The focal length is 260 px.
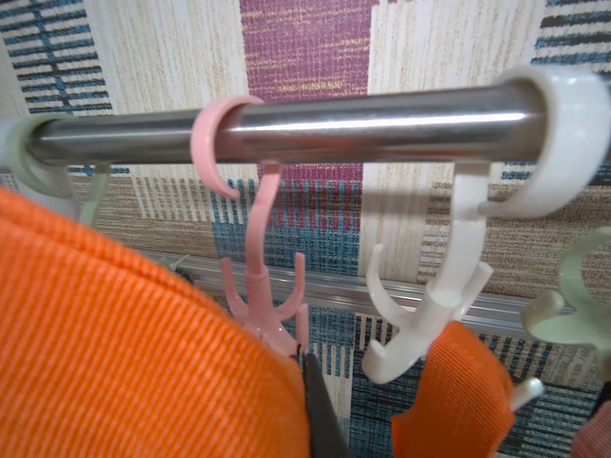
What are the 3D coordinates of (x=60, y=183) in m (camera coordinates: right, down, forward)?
(-0.135, -0.023, 0.139)

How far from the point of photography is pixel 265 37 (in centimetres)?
26.8

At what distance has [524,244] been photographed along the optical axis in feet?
0.976

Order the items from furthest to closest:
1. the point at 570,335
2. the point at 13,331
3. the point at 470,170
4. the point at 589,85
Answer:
the point at 570,335, the point at 470,170, the point at 589,85, the point at 13,331

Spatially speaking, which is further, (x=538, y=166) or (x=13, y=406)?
(x=538, y=166)

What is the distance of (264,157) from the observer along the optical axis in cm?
10.1

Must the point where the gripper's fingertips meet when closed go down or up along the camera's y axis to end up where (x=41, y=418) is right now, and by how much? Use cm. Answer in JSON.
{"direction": "up", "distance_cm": 1.7}

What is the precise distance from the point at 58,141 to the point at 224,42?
0.718ft

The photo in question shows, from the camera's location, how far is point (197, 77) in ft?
0.978

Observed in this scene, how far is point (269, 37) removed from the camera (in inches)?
10.52

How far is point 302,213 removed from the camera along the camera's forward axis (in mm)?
340

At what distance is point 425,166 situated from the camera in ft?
0.937

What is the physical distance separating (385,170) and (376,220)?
0.059 m

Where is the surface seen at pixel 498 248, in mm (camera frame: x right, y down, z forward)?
(225, 21, 305)

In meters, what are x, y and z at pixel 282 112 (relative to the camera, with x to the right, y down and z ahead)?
(-0.008, -0.040, 0.094)

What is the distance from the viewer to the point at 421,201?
301 mm

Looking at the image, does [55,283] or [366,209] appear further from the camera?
[366,209]

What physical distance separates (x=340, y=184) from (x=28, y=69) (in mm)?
455

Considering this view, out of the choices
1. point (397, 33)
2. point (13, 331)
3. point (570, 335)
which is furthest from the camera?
point (397, 33)

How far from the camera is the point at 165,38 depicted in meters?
0.289

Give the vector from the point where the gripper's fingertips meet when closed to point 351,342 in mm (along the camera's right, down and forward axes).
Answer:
(74, 119, 318)

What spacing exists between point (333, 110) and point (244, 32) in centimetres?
25.0

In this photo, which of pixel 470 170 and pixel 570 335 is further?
pixel 570 335

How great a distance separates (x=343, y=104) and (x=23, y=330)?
9.7 centimetres

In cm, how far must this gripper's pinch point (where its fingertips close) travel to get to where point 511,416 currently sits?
8.5

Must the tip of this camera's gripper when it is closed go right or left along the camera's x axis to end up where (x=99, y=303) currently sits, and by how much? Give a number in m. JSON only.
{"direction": "left", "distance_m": 0.038}

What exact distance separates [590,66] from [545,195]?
27.0 cm
